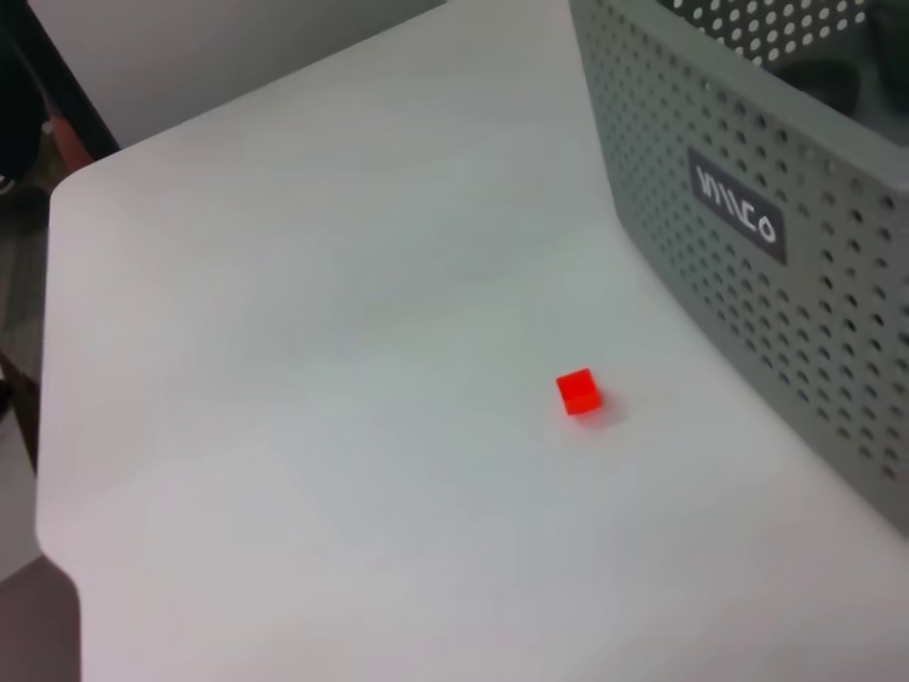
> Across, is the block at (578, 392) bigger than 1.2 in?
nope
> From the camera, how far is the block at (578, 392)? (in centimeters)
37.5
